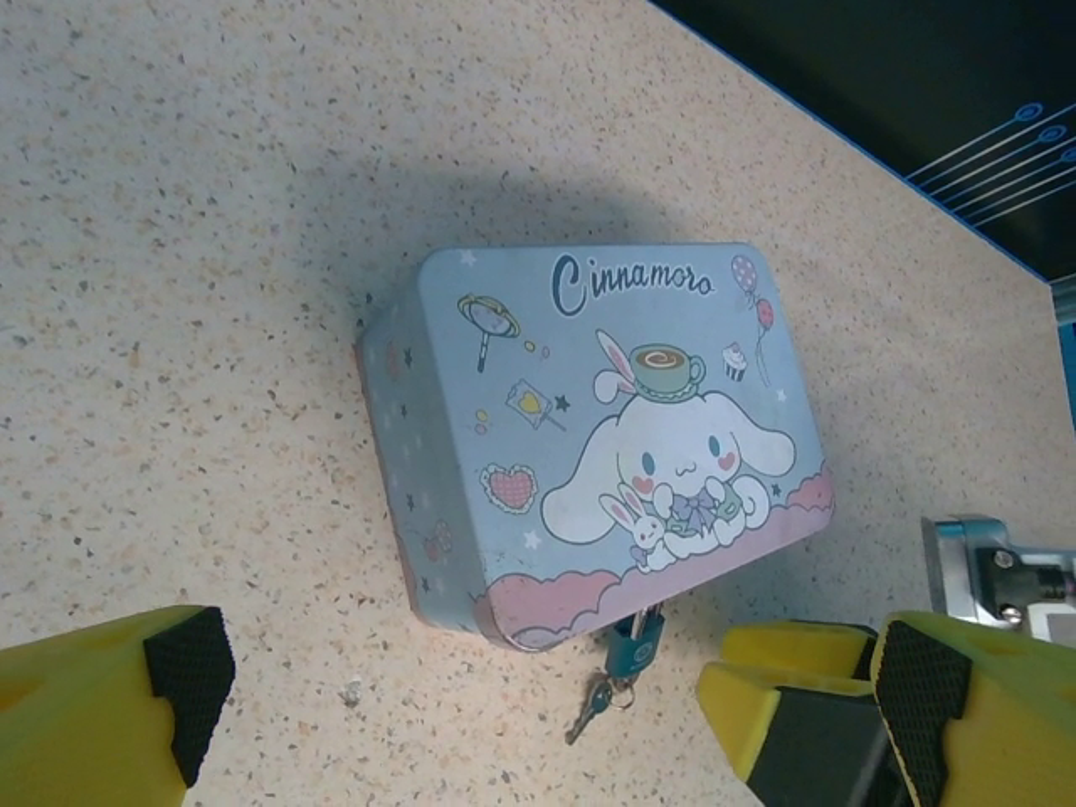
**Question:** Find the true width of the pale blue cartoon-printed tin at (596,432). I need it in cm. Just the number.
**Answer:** 12.7

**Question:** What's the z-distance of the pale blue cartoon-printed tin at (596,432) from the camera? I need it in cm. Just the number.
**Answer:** 22.3

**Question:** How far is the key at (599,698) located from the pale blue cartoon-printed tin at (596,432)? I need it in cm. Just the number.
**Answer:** 13.4

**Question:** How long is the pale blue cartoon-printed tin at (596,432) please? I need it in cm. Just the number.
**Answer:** 18.2

